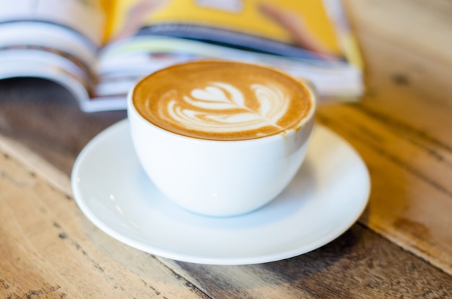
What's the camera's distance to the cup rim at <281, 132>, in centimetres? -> 36.4 cm
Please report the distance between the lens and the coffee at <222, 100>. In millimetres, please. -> 398 mm
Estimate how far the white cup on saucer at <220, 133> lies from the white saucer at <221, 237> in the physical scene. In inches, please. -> 2.1 in
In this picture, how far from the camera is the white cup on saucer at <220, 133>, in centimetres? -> 36.4 cm
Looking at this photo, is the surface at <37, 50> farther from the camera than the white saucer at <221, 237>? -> yep
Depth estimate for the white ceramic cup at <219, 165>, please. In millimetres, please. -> 357 mm
